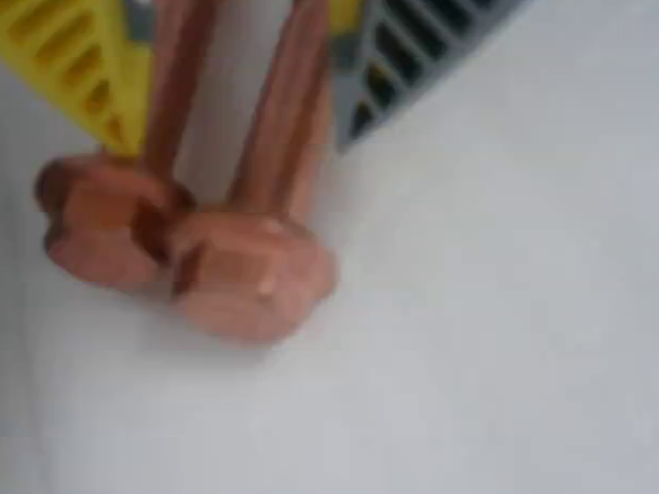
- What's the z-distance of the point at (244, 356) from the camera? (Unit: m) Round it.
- 0.14 m
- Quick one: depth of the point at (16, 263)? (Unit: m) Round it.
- 0.12 m
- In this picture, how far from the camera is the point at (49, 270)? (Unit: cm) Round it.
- 12 cm
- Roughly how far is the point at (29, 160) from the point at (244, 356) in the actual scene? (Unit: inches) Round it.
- 3 in
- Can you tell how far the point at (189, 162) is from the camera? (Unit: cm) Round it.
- 12 cm
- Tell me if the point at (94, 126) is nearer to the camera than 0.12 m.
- yes
